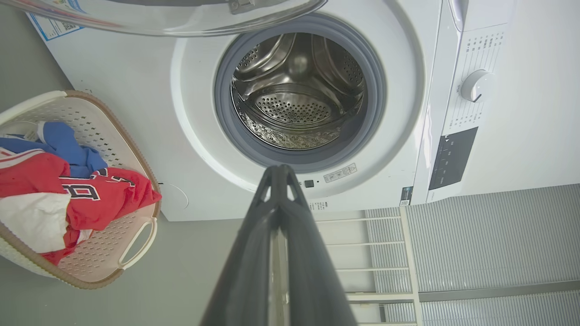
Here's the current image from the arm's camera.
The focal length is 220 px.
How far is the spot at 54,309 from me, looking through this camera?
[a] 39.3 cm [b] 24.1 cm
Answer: a
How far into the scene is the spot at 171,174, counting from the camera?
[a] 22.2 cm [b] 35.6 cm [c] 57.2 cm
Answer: c
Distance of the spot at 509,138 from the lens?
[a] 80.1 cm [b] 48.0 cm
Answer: b
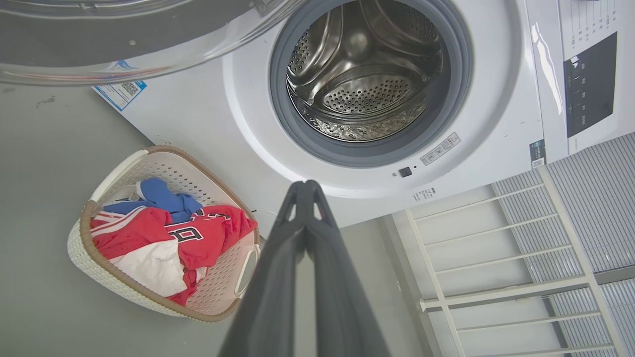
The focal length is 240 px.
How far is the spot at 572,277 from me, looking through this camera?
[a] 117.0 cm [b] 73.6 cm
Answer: a
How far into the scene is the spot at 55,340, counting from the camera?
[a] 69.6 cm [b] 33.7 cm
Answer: b
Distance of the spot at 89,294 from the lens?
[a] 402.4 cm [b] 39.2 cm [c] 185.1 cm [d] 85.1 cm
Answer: b
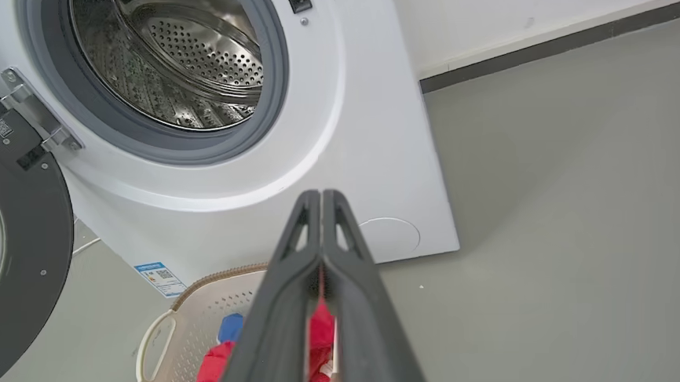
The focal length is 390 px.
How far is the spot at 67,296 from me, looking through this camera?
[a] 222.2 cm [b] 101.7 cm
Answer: b
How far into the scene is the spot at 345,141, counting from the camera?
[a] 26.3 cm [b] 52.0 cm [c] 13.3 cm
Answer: b
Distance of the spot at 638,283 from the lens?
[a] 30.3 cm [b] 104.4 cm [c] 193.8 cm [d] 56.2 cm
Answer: d
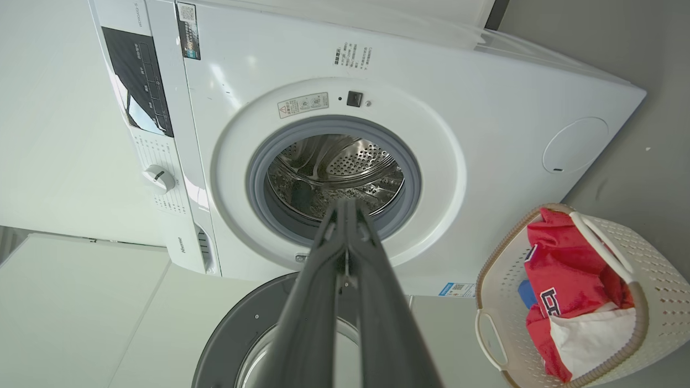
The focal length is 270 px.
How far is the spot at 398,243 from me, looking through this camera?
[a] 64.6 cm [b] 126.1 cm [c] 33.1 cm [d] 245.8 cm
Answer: a
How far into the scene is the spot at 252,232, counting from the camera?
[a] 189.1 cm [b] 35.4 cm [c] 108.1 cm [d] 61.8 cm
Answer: d
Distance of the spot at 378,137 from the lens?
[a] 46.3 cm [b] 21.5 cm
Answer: a
